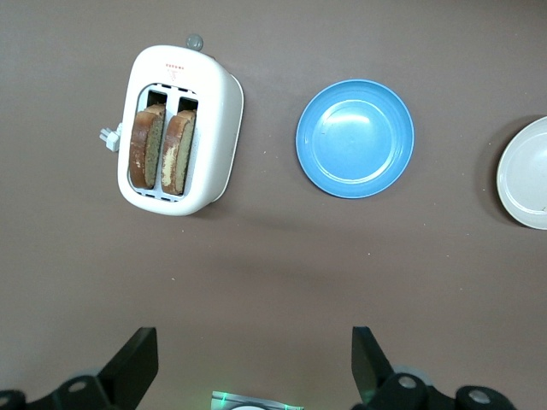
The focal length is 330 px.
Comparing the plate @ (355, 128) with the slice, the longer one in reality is the plate.
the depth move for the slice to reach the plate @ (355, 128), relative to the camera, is farther
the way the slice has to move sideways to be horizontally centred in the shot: right.
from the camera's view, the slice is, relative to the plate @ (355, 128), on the left.
